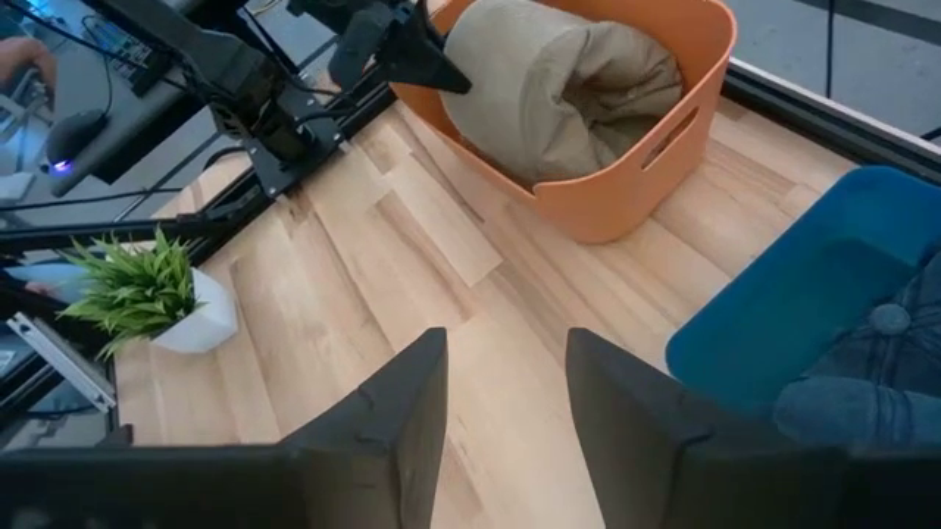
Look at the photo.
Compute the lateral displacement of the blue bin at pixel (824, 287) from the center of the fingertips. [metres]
0.24 m right.
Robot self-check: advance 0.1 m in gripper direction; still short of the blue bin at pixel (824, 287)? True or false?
True.
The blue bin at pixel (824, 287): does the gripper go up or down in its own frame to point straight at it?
Down.
